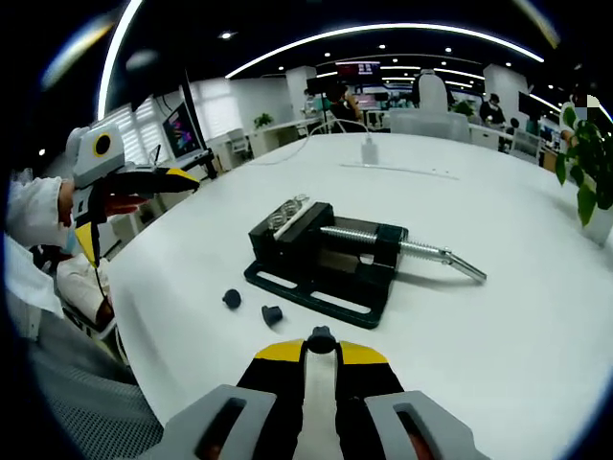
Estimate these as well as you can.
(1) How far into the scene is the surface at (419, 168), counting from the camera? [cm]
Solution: around 42.1 cm
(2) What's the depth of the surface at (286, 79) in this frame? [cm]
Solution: around 500.0 cm
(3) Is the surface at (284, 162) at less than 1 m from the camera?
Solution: yes
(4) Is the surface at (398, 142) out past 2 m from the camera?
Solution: no
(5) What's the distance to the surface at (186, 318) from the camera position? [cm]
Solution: around 17.9 cm
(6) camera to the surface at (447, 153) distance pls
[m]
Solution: around 0.520 m
